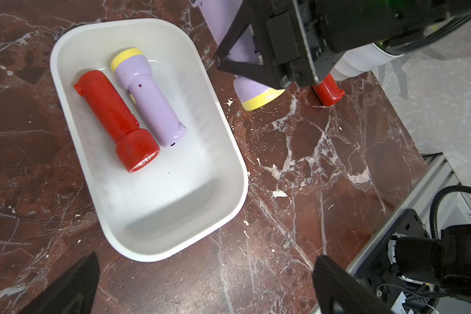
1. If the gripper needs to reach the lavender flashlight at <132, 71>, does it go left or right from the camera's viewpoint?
left
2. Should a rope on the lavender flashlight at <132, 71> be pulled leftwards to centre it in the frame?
no
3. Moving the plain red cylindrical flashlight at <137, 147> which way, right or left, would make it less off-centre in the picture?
right
